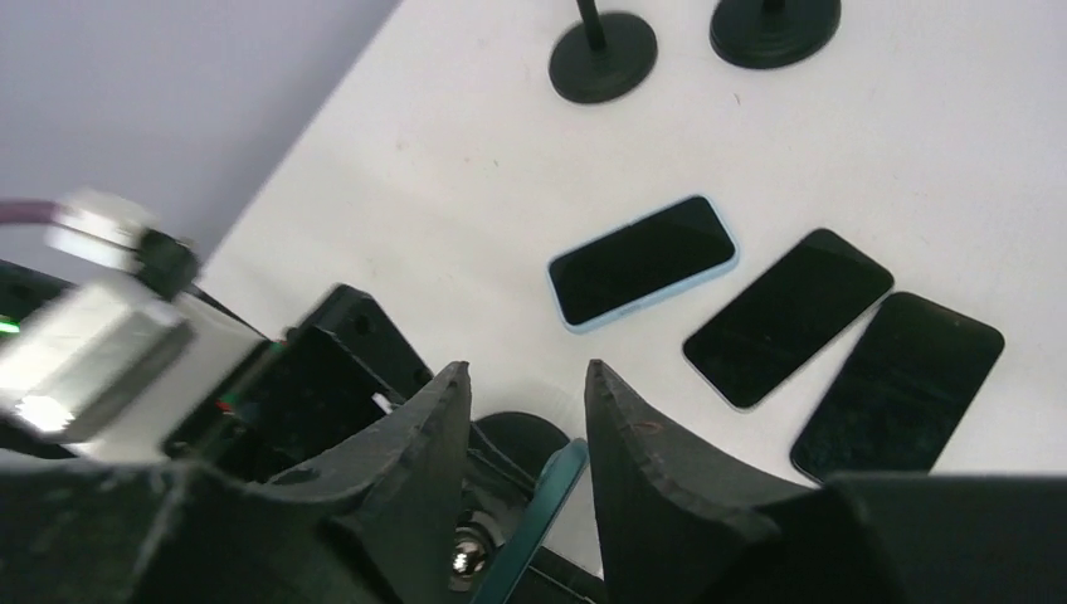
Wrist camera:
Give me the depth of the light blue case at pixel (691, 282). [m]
Approximately 0.435 m.
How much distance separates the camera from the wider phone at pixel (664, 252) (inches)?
Approximately 17.7 in.
